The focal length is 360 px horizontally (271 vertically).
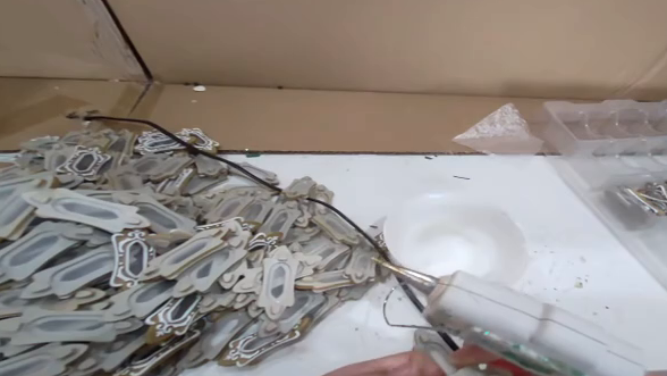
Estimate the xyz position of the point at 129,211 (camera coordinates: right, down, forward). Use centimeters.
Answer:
(-12.4, 2.1, 25.9)

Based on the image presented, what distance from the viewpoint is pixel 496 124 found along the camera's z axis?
42.8 centimetres

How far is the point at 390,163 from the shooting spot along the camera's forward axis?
1.330ft

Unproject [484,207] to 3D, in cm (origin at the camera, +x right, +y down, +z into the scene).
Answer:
(15.1, 2.5, 33.5)

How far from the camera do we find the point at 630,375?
9.1cm

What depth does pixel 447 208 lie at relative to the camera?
337 millimetres

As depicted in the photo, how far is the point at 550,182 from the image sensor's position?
37.2 centimetres

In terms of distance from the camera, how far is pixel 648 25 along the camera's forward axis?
0.416m

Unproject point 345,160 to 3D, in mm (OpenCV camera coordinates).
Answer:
(16, -40, 410)

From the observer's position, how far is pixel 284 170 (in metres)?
0.398

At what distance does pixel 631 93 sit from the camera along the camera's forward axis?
0.497 m

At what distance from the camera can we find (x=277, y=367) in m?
0.243
